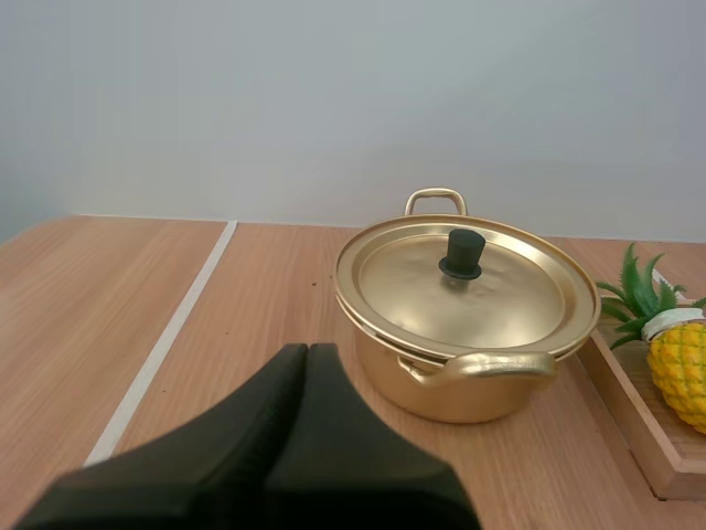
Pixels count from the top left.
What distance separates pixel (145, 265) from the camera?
412 millimetres
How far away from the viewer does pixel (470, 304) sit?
257 millimetres
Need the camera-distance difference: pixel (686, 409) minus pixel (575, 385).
-55 millimetres
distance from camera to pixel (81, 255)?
422 millimetres
